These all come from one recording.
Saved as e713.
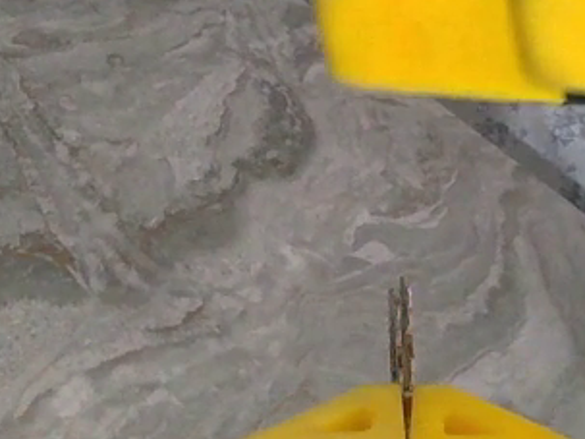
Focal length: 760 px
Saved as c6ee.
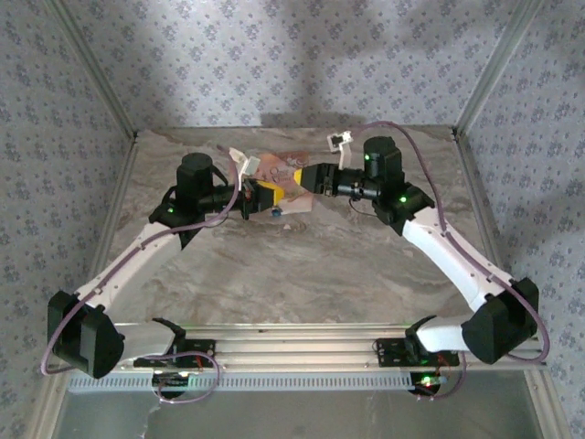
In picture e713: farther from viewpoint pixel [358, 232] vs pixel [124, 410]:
pixel [358, 232]
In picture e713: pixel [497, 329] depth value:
56.8 centimetres
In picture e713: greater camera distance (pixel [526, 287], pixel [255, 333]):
pixel [526, 287]
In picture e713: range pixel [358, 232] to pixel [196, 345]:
16.7 centimetres
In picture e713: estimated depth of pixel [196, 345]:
44.8 centimetres
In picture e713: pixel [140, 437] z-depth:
40.2 centimetres
